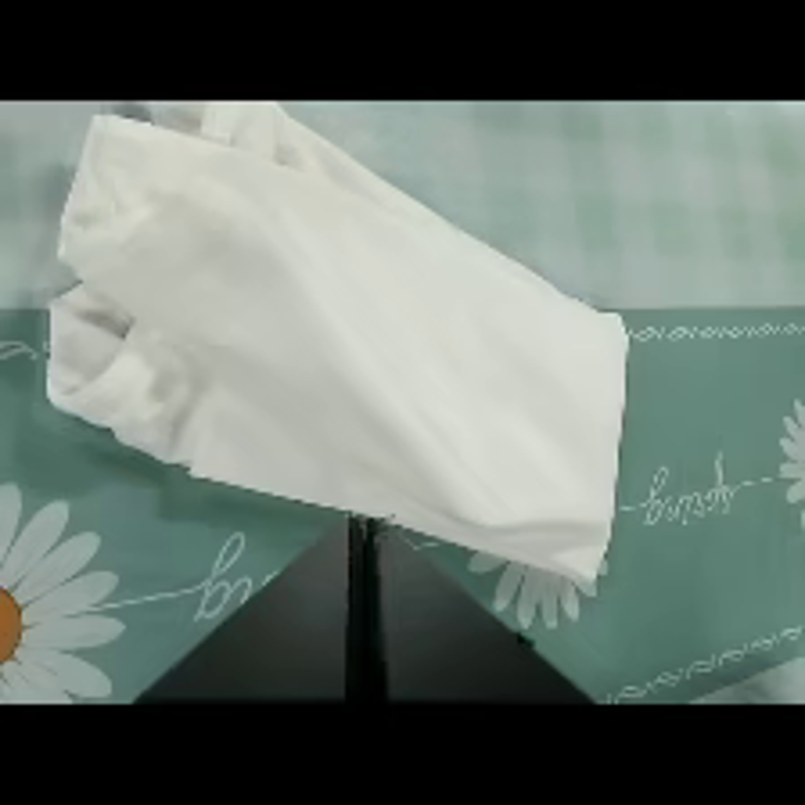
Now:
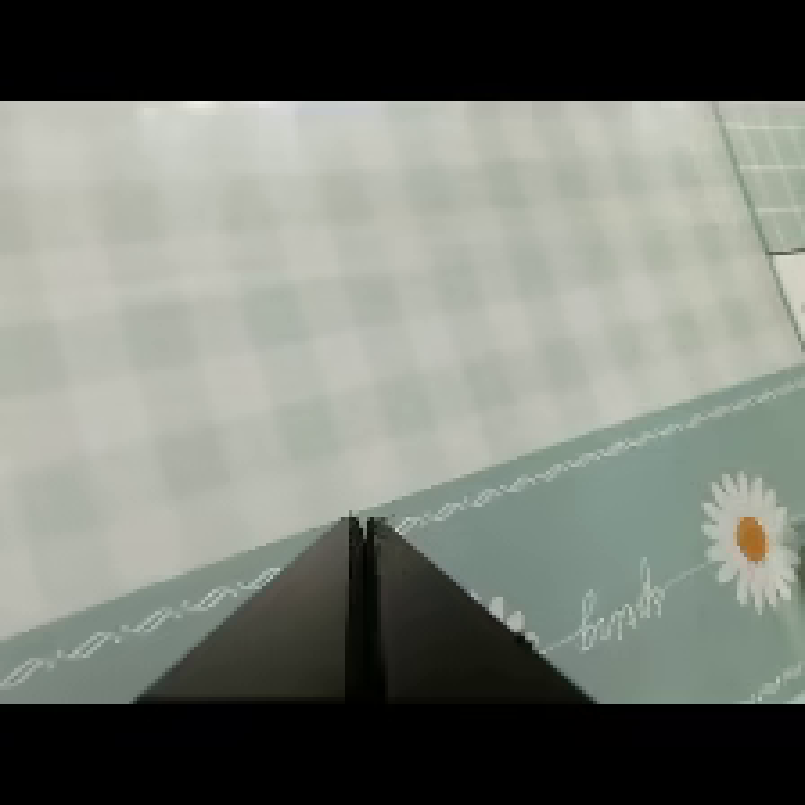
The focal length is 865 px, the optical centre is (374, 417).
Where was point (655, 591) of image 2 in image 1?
[726, 488]
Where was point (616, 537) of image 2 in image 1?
[697, 421]
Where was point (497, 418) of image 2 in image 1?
[602, 262]
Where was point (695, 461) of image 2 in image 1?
[784, 371]
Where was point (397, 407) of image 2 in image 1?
[506, 217]
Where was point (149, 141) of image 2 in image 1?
out of view
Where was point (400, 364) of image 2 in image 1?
[517, 175]
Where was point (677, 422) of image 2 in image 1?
[774, 326]
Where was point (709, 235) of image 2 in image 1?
out of view
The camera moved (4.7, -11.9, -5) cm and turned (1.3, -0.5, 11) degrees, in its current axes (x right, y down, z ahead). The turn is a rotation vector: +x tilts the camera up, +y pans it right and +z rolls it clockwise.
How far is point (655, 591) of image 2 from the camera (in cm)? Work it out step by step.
In image 1: (726, 488)
Lens distortion: small
With the camera's turn undone = (726, 488) rotated by (-1.3, 0.5, -11) degrees = (744, 438)
Parallax in y = 438 - 591 = -153 px
Pixels from centre = 438 - 417 = 21 px
Depth = (focal length · move down - pixels from centre · move ahead) / parallax = (865 · (-11.9) - 21 · (-5)) / (-153) = (-10293.5 - (-105)) / (-153) = -10188.5 / (-153) = 66.6 cm
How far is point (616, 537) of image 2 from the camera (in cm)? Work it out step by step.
In image 1: (697, 421)
Lens distortion: small
With the camera's turn undone = (697, 421) rotated by (-1.3, 0.5, -11) degrees = (702, 378)
Parallax in y = 378 - 537 = -159 px
Pixels from centre = 378 - 417 = -39 px
Depth = (focal length · move down - pixels from centre · move ahead) / parallax = (865 · (-11.9) - (-39) · (-5)) / (-159) = (-10293.5 - 195) / (-159) = -10488.5 / (-159) = 66.0 cm
